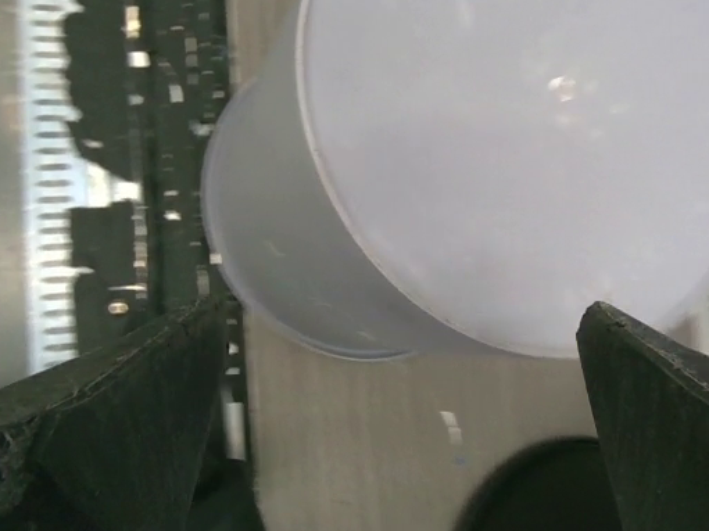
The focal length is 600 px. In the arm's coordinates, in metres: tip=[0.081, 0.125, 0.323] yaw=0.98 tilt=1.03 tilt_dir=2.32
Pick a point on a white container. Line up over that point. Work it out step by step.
White container: at (483, 169)
Where the gripper would land: (253, 313)
Offset right in the picture: about 0.040 m
Offset up in the picture: about 0.047 m
Picture right, in the arm's axes = (cos(yaw), sin(yaw)) = (cos(0.98), sin(0.98)) = (0.557, 0.830)
Picture up, in the arm's axes = (-sin(yaw), cos(yaw)) = (-0.830, 0.557)
Move = offset right * picture right + offset up * picture up = 0.040 * (0.557, 0.830) + 0.047 * (-0.830, 0.557) = (-0.017, 0.059) m
Target = tip + move = (0.081, 0.125) + (-0.017, 0.059) = (0.064, 0.184) m
Length of the move = sqrt((-0.017)^2 + 0.059^2) = 0.061 m
Already lined up (within 0.02 m)? 0.061 >= 0.02, so no
